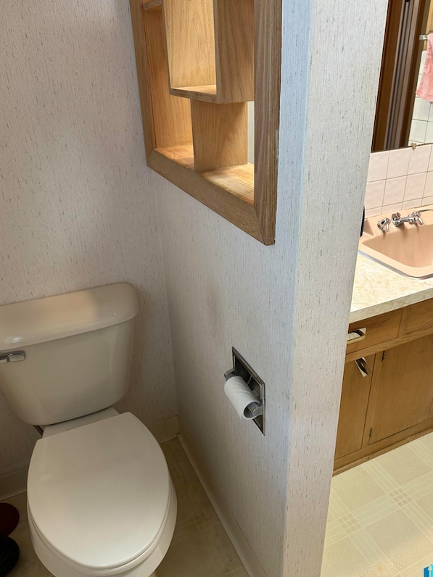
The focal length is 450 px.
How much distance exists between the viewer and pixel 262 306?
94 centimetres

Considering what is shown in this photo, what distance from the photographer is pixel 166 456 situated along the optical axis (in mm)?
1869

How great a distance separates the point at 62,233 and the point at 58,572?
93 cm

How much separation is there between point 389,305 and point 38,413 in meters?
1.13

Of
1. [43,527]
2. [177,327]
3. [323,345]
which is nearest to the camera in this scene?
[323,345]

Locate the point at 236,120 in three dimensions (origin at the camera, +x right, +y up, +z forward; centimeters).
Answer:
(5, 40, 107)

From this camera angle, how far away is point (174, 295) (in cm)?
157

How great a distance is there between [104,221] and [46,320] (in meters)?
0.36

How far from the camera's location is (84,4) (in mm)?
1207

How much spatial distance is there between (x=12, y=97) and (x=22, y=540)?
56.7 inches

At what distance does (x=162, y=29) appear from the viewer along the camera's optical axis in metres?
1.17

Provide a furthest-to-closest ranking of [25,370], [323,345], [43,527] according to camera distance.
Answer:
[25,370], [43,527], [323,345]

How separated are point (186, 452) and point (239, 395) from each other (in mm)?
978

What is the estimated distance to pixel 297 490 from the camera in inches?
42.0

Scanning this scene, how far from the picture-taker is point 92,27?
4.06 ft

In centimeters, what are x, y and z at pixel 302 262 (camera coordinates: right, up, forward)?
(15, 5, 78)

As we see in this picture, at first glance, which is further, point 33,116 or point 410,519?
point 410,519

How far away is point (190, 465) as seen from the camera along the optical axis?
183 centimetres

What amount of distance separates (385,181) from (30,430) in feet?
5.34

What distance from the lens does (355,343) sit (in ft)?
4.48

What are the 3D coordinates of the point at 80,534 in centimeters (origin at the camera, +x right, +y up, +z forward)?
(-34, -61, 111)
